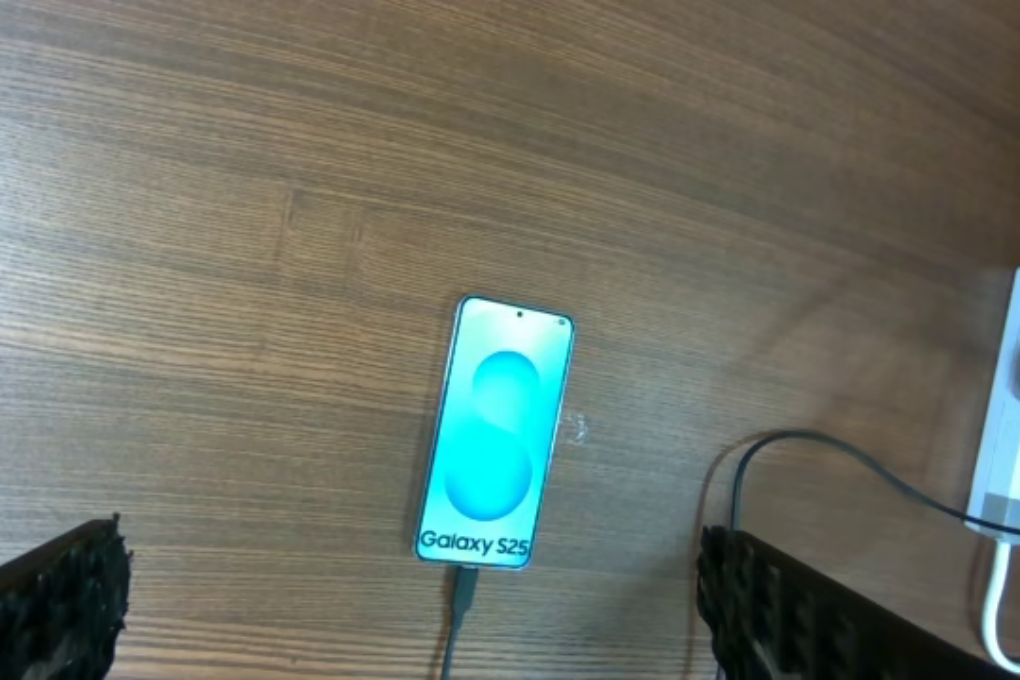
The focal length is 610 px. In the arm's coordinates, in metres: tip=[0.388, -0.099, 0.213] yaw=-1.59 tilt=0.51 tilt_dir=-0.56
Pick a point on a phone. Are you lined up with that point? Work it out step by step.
Phone: at (512, 340)
Spot straight below the gripper: (297, 396)
Offset right in the picture ≈ 0.116 m
Offset up in the picture ≈ 0.029 m
Picture right, in the arm's axes = (cos(yaw), sin(yaw)) = (cos(-1.59), sin(-1.59)) = (-0.019, -1.000)
Picture up, in the arm's axes = (-sin(yaw), cos(yaw)) = (1.000, -0.019)
Move = offset right * picture right + offset up * picture up = 0.116 * (-0.019, -1.000) + 0.029 * (1.000, -0.019) = (0.027, -0.117) m
New position = tip + move = (0.388, -0.099) + (0.027, -0.117) = (0.415, -0.216) m
Distance to move = sqrt(0.027^2 + (-0.117)^2) = 0.120 m
Lined up (within 0.02 m)? 0.120 >= 0.02, so no
